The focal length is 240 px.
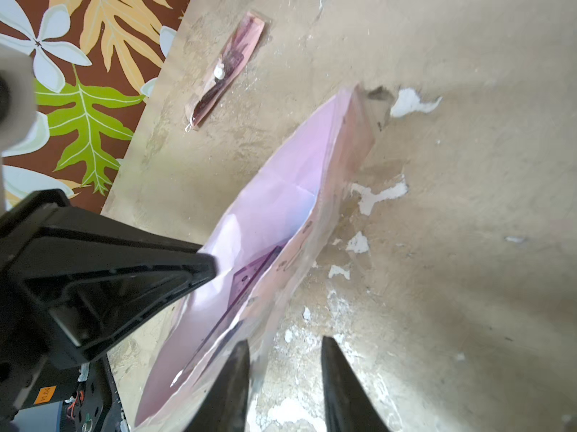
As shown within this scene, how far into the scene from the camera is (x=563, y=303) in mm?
107

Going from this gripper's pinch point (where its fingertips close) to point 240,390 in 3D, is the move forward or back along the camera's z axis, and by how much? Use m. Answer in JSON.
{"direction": "back", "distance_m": 0.019}

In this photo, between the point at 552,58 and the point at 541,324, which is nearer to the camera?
the point at 541,324

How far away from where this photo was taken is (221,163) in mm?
291

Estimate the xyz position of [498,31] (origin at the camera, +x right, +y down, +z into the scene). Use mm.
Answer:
(126, -104, 149)

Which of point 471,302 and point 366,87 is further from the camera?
point 366,87

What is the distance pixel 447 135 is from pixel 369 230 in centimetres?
7.1

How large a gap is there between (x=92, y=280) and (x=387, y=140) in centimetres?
18.8

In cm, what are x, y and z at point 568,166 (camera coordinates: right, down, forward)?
(13.1, -2.2, 11.7)

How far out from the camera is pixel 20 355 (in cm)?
10.6

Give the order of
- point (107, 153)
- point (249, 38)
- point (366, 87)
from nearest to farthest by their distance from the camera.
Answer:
1. point (366, 87)
2. point (249, 38)
3. point (107, 153)

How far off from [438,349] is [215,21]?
0.516m

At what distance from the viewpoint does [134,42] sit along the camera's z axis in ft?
1.734

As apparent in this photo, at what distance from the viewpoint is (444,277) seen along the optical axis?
134mm

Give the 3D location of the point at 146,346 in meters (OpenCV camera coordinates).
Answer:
(-0.171, 0.146, 0.288)

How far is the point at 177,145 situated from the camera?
0.378 metres

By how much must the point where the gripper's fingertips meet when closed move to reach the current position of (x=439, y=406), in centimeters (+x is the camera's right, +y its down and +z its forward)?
(7.6, 3.8, 2.7)

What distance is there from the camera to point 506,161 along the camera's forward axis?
0.131 m

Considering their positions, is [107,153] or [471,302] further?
[107,153]

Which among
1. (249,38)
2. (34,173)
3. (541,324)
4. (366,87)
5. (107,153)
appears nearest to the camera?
(541,324)

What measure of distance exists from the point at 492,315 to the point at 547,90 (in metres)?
0.112

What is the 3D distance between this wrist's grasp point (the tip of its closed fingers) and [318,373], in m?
0.083

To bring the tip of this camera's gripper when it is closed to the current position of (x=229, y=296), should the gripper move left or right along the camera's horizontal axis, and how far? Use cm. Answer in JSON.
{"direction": "left", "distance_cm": 3.3}

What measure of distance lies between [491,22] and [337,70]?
10.6 centimetres

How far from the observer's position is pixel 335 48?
0.227 m

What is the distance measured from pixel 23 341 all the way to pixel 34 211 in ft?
0.190

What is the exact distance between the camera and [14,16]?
404 millimetres
